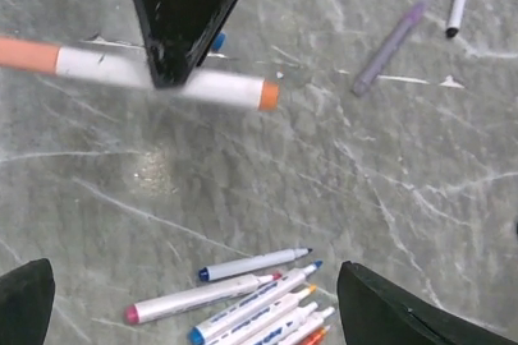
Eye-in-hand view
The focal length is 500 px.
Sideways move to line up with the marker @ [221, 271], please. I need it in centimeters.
right 1.2 cm
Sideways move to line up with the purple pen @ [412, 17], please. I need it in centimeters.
right 17.3 cm
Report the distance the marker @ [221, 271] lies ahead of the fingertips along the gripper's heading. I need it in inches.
4.3 in
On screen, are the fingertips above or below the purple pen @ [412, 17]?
below
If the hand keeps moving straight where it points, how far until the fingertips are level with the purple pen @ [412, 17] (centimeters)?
31.6 cm
